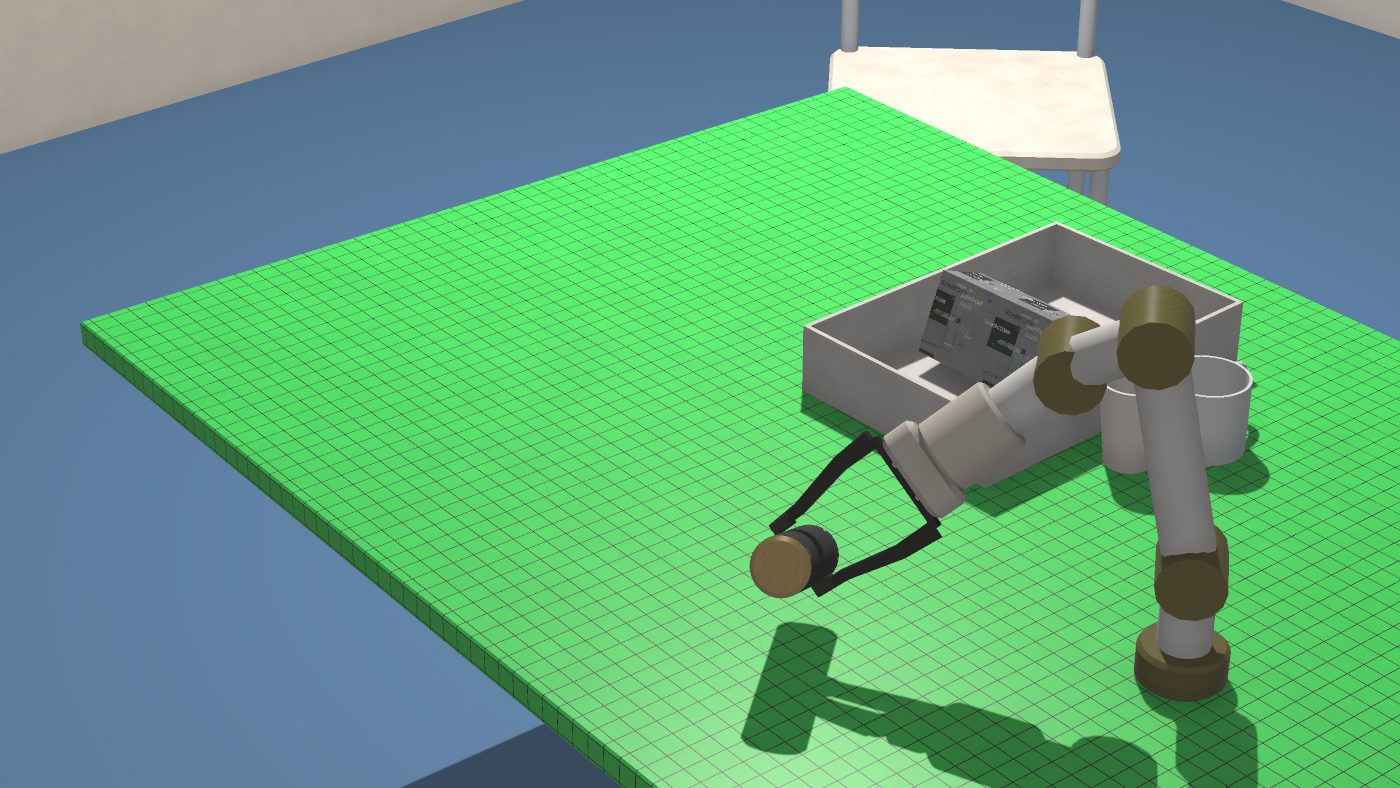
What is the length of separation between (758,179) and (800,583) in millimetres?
1052

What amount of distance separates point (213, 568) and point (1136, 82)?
94.90 inches

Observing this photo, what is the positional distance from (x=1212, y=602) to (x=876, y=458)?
1.605ft

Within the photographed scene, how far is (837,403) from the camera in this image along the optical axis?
264.5 centimetres

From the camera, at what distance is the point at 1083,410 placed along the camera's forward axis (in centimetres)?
217.0

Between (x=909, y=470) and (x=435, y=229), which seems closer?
(x=909, y=470)

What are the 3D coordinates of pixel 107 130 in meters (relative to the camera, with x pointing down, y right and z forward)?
(-0.515, -1.158, 5.083)

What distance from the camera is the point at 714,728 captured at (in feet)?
7.12

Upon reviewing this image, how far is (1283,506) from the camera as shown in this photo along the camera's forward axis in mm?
2481

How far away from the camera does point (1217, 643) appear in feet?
7.28

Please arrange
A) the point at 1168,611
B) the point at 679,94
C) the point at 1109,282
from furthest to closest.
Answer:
the point at 679,94, the point at 1109,282, the point at 1168,611

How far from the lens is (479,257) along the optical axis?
2957mm

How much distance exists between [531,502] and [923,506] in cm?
44.9

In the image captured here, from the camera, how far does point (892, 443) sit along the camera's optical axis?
86.98 inches

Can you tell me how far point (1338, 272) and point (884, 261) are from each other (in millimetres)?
1823

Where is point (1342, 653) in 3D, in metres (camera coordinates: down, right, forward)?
(0.226, 0.560, 2.266)

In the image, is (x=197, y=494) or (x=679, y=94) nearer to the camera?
(x=197, y=494)

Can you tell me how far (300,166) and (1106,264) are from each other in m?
2.45

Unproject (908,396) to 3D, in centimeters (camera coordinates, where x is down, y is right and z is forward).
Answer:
(0.2, 20.5, 255.5)

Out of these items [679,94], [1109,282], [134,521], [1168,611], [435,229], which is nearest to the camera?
[1168,611]

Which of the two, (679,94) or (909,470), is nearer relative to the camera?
(909,470)

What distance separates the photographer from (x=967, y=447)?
2.18 m

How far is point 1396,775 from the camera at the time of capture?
6.936ft
